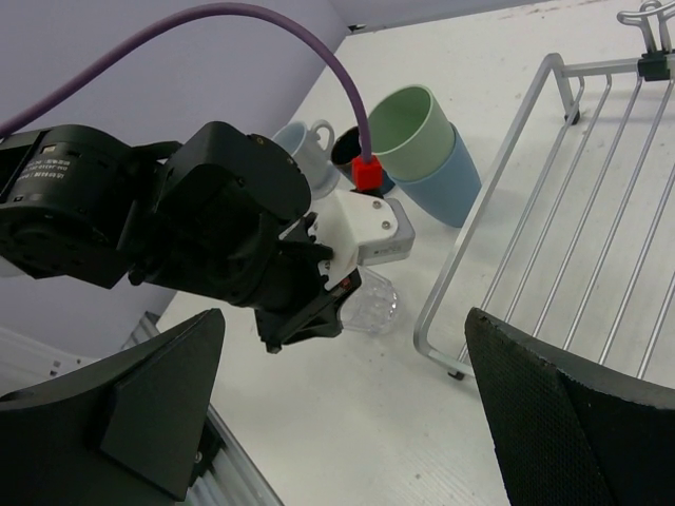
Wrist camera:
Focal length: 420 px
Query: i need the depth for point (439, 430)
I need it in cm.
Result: 37.3 cm
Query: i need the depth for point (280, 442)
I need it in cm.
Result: 47.5 cm
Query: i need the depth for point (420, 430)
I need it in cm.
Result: 38.4 cm
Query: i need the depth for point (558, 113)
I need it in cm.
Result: 45.4 cm
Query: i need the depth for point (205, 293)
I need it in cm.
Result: 28.2 cm
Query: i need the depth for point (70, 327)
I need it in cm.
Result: 73.0 cm
